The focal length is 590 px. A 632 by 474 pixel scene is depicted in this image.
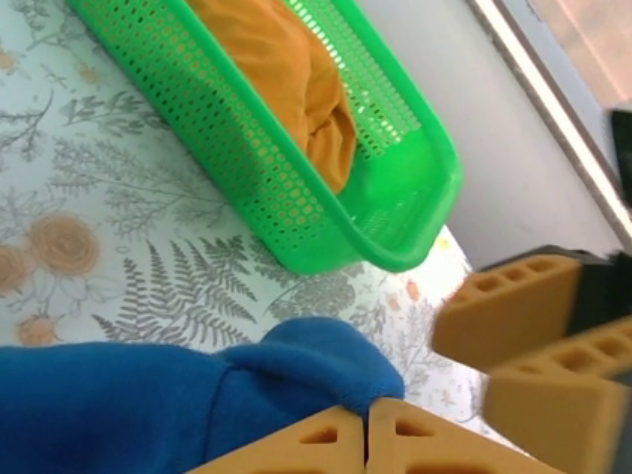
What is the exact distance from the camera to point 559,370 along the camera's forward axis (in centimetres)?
16.5

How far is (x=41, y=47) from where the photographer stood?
0.41 m

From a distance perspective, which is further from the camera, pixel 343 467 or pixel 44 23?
pixel 44 23

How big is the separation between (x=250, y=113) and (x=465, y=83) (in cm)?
50.5

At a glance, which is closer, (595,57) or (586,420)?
(586,420)

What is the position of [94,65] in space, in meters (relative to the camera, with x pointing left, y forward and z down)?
(0.160, 0.432, -0.124)

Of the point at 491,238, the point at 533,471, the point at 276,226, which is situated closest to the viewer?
the point at 533,471

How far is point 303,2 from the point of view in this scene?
58.3 cm

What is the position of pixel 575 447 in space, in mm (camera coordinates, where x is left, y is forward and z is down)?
(-71, 159, 58)

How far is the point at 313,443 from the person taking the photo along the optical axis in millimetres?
79

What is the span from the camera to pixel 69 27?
17.03 inches

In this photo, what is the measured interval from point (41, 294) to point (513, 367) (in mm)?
257

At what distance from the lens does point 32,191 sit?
351 millimetres

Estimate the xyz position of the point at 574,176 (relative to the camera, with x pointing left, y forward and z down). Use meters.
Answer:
(-0.342, 0.760, -0.080)

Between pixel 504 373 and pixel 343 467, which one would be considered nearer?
pixel 343 467

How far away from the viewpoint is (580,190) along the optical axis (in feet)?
2.50

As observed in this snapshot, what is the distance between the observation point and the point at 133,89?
449 mm

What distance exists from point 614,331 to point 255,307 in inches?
11.53

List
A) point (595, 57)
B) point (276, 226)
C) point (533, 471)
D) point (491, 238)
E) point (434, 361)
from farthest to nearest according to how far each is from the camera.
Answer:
point (491, 238)
point (595, 57)
point (434, 361)
point (276, 226)
point (533, 471)

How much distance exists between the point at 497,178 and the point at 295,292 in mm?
457

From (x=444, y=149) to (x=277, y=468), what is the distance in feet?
1.78

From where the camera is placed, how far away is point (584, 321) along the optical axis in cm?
22.5

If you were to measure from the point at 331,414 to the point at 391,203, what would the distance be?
50.6 centimetres
